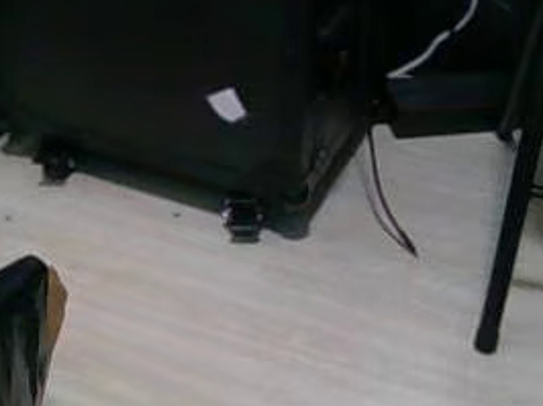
1. How much depth separates point (182, 394) from point (403, 151)?
A) 0.327m
B) 1.346m
C) 0.524m
D) 0.840m
A
2. depth of point (133, 398)
A) 0.822m
B) 1.692m
A
3. Depth comparison between point (378, 135) and point (241, 251): which is farther?
A) point (378, 135)
B) point (241, 251)
A
4. Give the depth of point (395, 394) relative to the camera.
A) 0.833m
B) 0.502m
A
5. Estimate the true distance between point (133, 398) and point (403, 151).
A) 0.285m
B) 0.531m
B
6. does point (307, 337) exceed 1.8m in distance from the camera
A) Yes
B) No
B
7. Please estimate how far point (395, 394) lies from point (241, 251).
A) 0.440m
B) 0.753m
C) 0.257m
D) 0.150m
C
8. What is the direct line distance between point (307, 337) and point (378, 135)?
A) 0.395m
B) 0.272m
A
